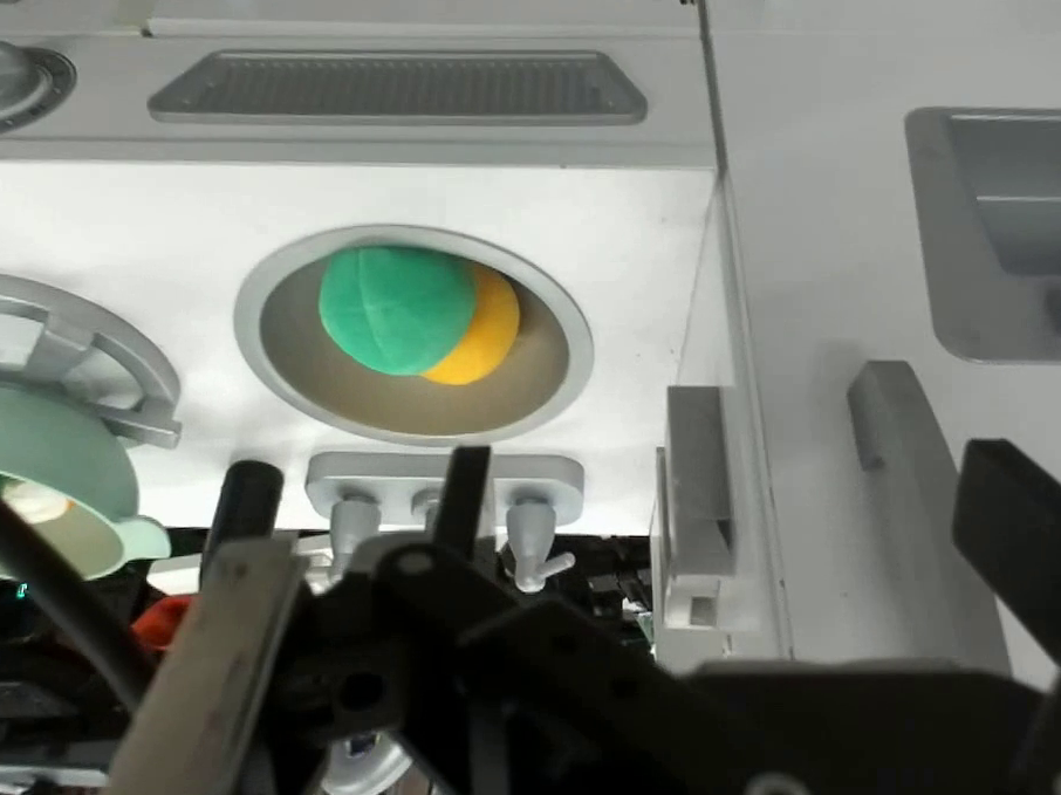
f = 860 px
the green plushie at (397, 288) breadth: 6 cm
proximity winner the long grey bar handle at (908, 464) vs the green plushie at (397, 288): the long grey bar handle
